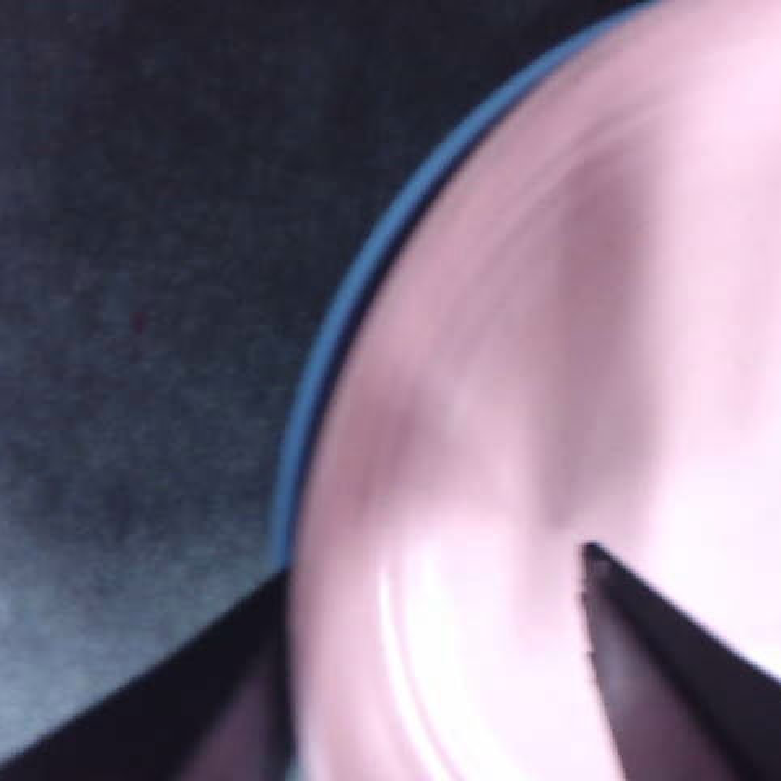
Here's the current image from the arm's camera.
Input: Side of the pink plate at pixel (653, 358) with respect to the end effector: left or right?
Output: Right.
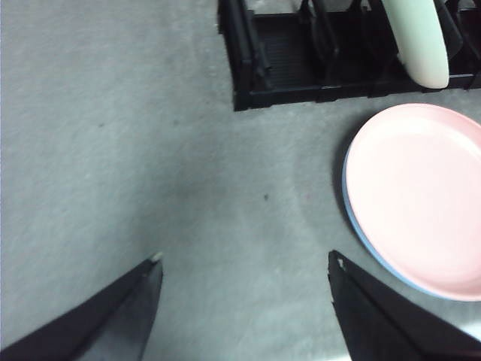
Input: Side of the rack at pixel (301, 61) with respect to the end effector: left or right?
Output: Right.
